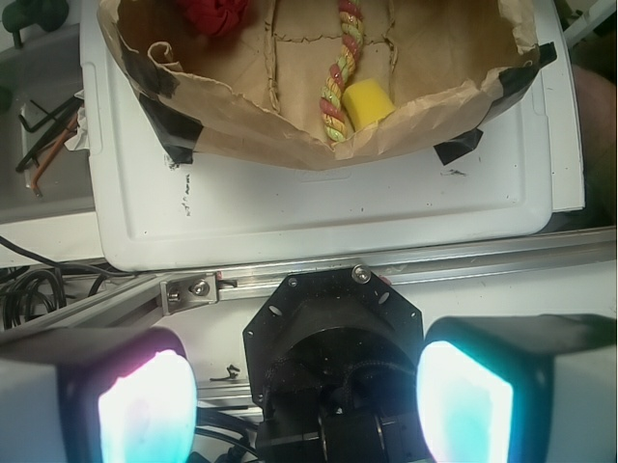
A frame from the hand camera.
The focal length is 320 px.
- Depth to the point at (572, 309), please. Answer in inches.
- Approximately 11.1 inches.
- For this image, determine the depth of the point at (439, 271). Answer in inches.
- Roughly 10.8 inches.
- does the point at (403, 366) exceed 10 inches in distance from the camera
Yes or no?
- No.
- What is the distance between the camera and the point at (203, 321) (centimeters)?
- That's 30.9 centimeters.
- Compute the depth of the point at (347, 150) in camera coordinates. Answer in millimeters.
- It's about 146 millimeters away.
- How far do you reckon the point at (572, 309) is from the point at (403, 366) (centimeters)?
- Around 22.1 centimeters.
